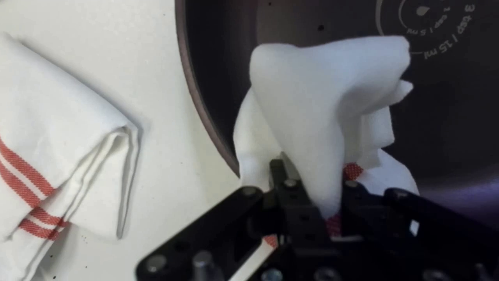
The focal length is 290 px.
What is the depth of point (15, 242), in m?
0.273
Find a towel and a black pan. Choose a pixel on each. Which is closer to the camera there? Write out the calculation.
Towel: pixel (314, 115), depth ≈ 11.7 cm
Black pan: pixel (446, 115), depth ≈ 19.9 cm
Depths: 11.7 < 19.9
Closer: towel
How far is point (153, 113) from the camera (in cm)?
25.4
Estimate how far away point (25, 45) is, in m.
0.269
